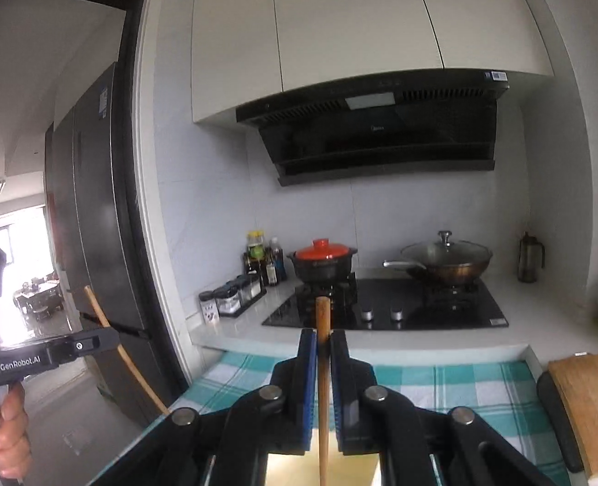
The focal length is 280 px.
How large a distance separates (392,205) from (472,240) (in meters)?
0.380

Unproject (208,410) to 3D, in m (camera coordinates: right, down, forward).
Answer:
(-0.227, 0.397, 0.571)

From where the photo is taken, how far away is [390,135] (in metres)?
0.929

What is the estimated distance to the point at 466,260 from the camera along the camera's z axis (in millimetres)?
714

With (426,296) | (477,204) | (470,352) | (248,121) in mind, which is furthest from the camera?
(477,204)

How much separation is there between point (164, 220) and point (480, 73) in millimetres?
1069

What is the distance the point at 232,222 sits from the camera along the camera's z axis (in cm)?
120.2

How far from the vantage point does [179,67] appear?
861 millimetres

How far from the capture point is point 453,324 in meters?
0.675

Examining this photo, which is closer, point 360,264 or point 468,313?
point 468,313

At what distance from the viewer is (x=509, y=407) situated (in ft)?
1.269

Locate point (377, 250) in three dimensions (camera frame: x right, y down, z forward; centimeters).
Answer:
(33.8, 3.1, 118.7)

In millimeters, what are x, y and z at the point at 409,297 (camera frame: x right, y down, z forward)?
(385, 188, 918)

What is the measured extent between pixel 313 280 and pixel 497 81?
0.895m

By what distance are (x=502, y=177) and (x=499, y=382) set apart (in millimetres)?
839

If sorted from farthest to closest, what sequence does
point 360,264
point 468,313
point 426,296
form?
1. point 360,264
2. point 426,296
3. point 468,313

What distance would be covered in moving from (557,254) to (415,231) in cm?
60.2

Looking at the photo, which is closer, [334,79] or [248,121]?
[334,79]

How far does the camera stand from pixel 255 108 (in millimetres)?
868

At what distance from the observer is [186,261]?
928 millimetres

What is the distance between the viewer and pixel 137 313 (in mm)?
919

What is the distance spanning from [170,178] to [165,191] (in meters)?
0.053

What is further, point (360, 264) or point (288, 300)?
point (360, 264)
